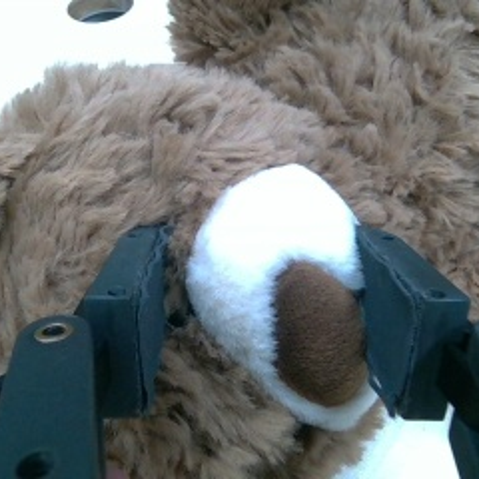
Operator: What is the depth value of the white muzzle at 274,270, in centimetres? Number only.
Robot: 8.1
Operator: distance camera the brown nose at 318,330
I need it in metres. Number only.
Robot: 0.081
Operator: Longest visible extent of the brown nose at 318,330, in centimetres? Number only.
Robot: 2.7
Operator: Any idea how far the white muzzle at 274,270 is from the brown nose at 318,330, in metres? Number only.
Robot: 0.014
